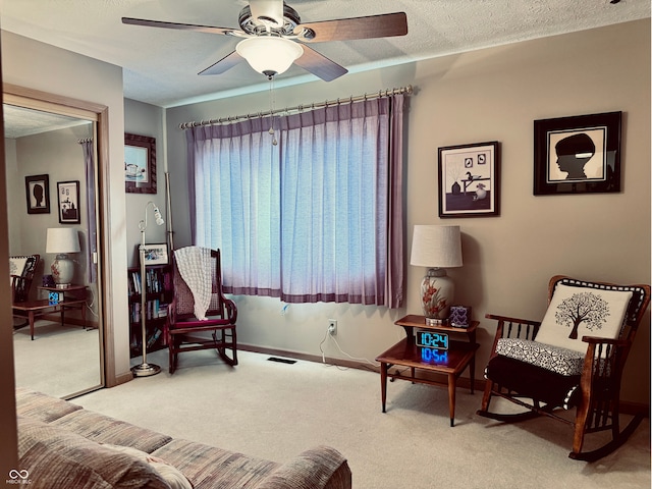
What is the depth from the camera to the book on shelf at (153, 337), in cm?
449.6
